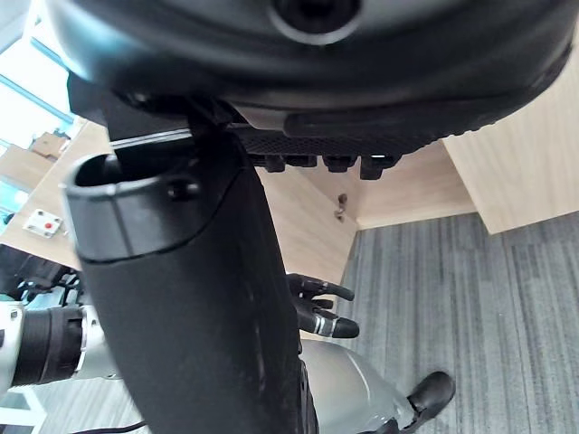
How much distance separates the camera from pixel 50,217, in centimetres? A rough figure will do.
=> about 44 centimetres
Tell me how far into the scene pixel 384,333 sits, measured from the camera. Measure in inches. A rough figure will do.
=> about 32 inches
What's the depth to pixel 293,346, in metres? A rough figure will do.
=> about 0.08 metres
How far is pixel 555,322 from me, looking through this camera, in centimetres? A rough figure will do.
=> about 58 centimetres
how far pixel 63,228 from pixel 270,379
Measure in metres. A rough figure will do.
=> about 0.55 metres
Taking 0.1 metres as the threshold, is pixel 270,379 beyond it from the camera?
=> no
